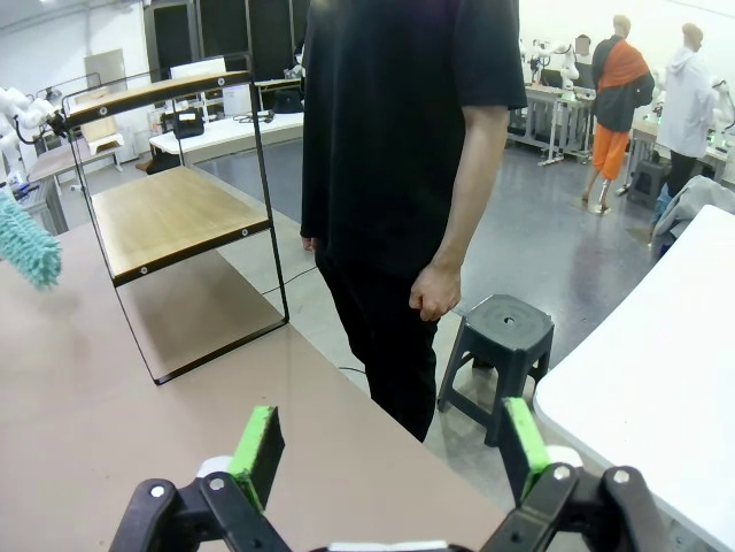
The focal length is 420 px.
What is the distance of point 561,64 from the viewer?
13.500 feet

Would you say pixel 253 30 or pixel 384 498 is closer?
pixel 384 498

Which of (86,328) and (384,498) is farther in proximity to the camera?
(86,328)

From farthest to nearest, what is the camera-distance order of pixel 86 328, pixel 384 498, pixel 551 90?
pixel 551 90 → pixel 86 328 → pixel 384 498

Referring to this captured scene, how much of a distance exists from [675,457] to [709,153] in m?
3.022

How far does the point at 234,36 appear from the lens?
557.8 cm

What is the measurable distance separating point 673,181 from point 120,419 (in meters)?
3.227

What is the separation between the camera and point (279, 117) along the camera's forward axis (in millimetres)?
2116

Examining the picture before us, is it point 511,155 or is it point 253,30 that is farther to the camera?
point 253,30

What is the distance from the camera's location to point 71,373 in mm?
491

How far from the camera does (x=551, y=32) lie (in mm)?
4051

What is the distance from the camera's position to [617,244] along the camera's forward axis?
8.556 feet

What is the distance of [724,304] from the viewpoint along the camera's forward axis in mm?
570

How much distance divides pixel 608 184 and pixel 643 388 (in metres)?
3.225

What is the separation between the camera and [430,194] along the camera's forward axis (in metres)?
0.665

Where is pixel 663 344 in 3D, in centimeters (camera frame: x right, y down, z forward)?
(44.2, 8.6, 50.3)

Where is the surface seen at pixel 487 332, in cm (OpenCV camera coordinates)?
(36.7, 14.1, 122.6)

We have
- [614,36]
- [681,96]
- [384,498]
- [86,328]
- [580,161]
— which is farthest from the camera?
[580,161]

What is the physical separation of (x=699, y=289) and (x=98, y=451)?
1006 millimetres

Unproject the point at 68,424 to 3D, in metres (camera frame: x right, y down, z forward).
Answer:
(-0.386, 0.178, 0.412)

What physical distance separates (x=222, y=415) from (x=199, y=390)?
0.058 m

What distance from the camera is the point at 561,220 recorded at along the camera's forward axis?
2956 mm

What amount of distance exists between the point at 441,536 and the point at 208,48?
22.458 feet
